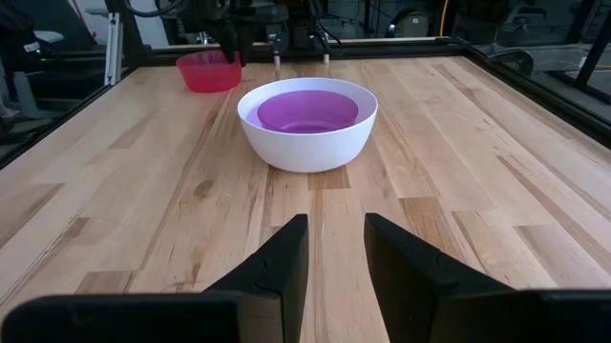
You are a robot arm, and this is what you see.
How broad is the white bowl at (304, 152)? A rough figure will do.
Roughly 138 millimeters.
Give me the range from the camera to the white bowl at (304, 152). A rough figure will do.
Roughly 320 millimeters.
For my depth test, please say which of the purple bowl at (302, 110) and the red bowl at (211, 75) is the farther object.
The red bowl.
